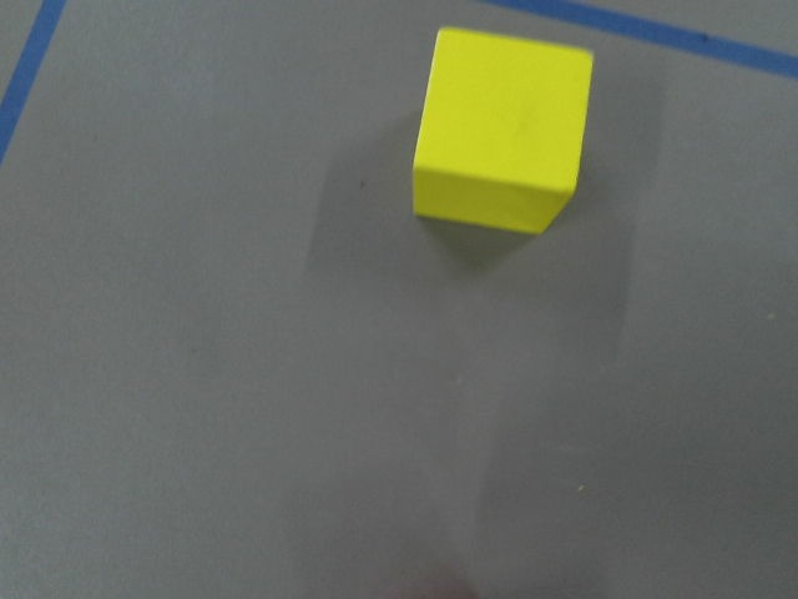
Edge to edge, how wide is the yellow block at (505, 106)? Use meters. 0.050 m
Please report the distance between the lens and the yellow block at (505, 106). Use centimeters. 18.2 cm
